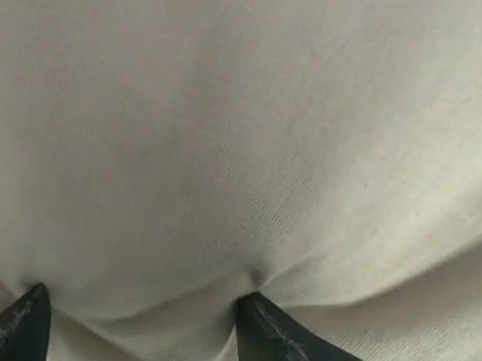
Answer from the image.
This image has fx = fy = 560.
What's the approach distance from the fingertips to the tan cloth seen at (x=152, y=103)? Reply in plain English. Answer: The tan cloth seen at (x=152, y=103) lies ahead of the gripper tips, along the gripper axis, by 27mm.
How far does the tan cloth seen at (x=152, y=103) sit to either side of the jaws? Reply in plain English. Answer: The horizontal offset in the image from the tool tip to the tan cloth seen at (x=152, y=103) is 2mm right.
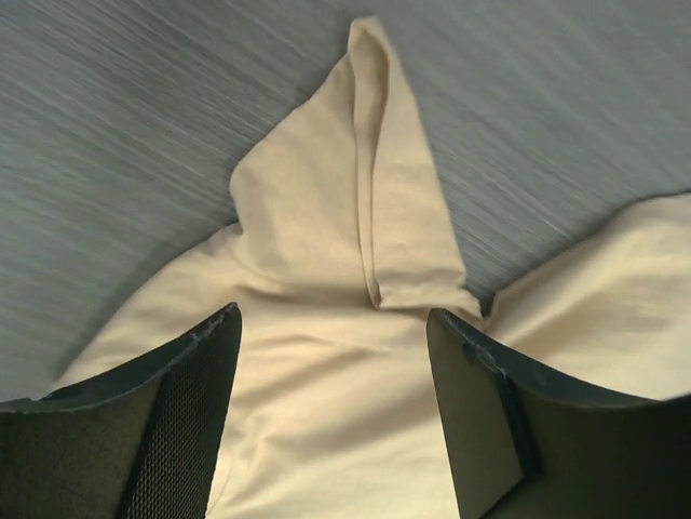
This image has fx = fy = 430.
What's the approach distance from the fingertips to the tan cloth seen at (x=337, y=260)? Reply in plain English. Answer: The tan cloth seen at (x=337, y=260) lies ahead of the gripper tips, along the gripper axis, by 95mm.
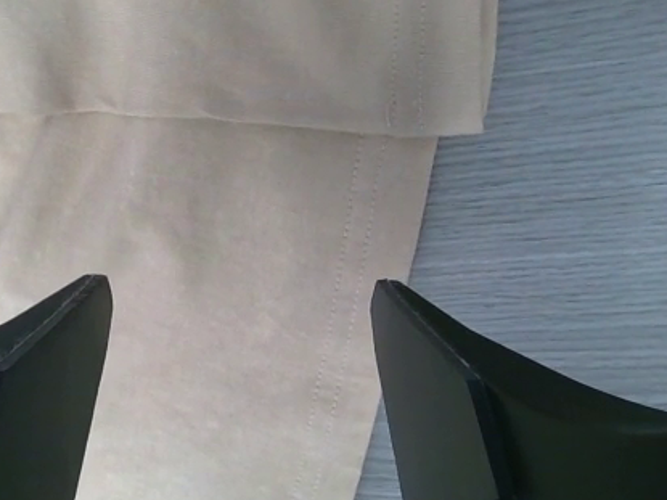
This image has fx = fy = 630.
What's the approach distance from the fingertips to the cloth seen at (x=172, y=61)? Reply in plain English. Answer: The cloth seen at (x=172, y=61) lies ahead of the gripper tips, along the gripper axis, by 76mm.
